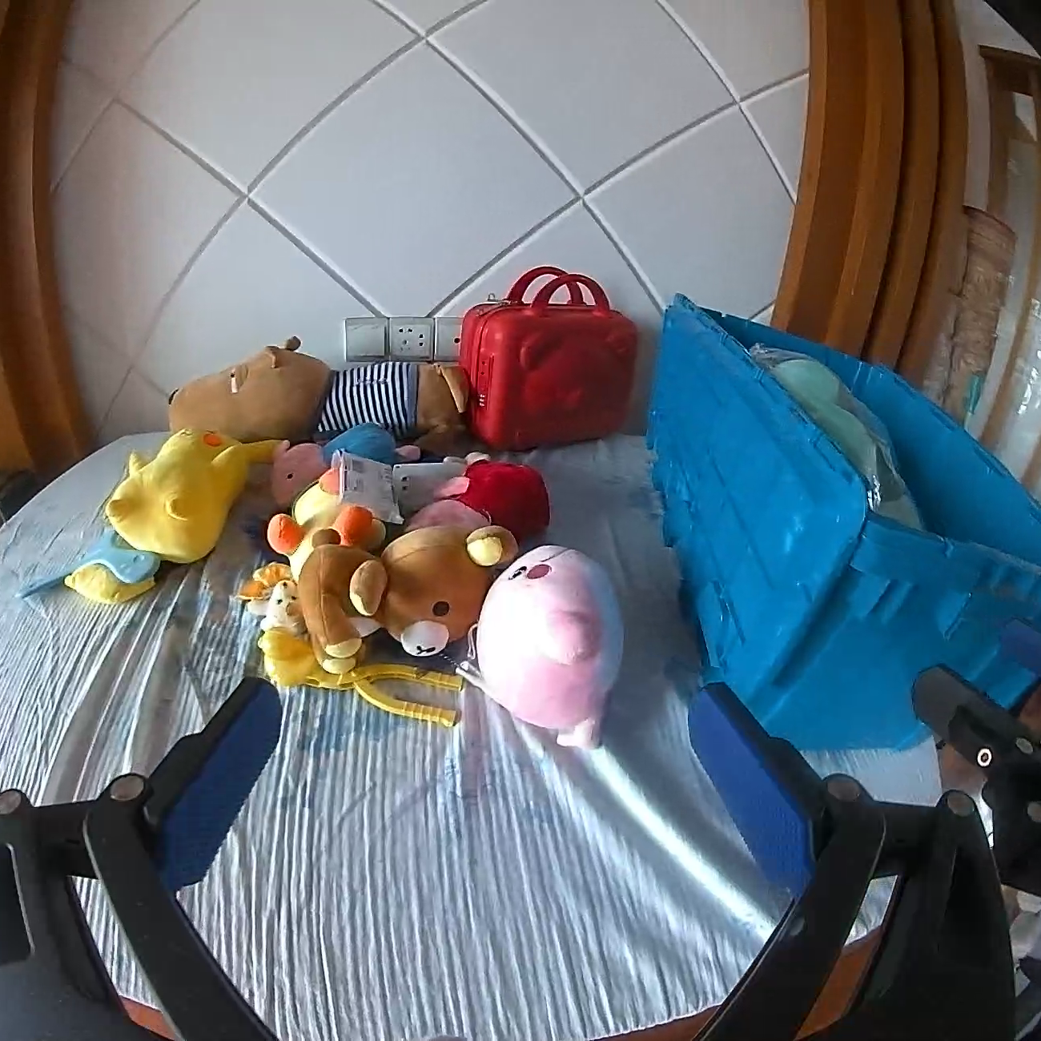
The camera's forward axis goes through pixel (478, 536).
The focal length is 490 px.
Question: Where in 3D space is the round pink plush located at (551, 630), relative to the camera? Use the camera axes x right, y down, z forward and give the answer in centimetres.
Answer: (4.7, 6.0, 32.6)

